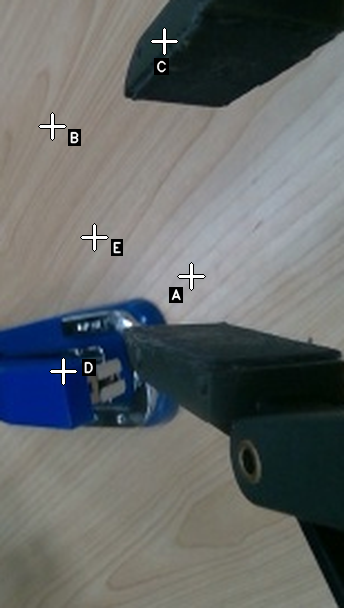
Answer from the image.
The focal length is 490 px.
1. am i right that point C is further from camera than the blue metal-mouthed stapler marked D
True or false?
false
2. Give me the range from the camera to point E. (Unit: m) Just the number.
0.241
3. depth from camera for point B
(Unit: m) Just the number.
0.246
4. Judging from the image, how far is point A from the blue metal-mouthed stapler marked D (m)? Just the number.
0.068
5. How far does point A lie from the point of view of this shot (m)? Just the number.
0.214
